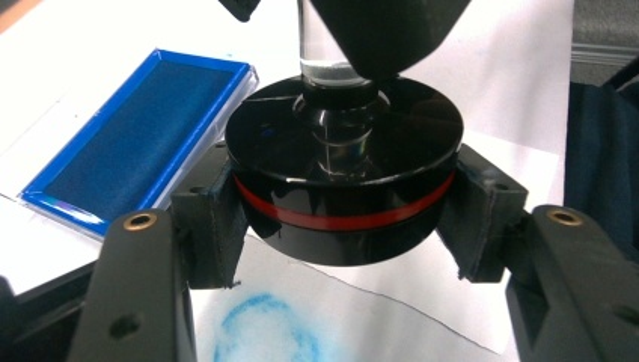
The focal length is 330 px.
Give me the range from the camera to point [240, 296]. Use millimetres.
151
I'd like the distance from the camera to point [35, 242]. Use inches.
7.4
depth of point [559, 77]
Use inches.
7.4
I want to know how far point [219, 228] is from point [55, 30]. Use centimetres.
37.3
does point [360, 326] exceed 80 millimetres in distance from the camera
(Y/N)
Y
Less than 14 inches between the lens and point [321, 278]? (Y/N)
Y
